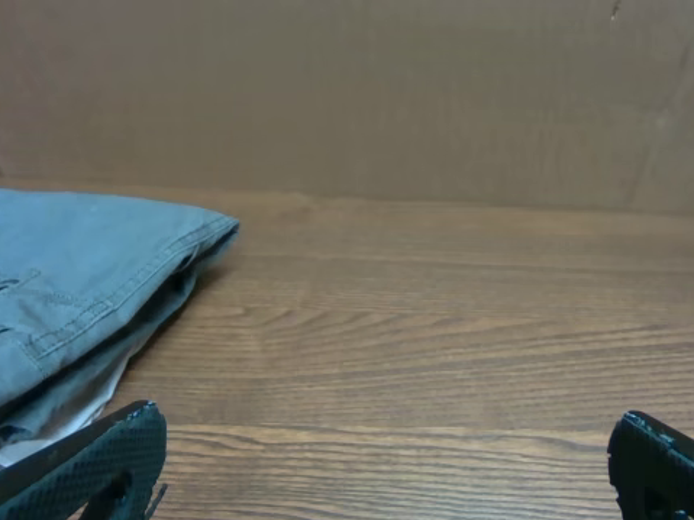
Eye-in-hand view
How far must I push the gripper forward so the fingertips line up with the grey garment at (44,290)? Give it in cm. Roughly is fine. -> 17cm
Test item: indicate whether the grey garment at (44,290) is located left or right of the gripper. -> left
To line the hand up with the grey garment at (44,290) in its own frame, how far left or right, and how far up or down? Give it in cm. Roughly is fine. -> left: 21cm, down: 7cm
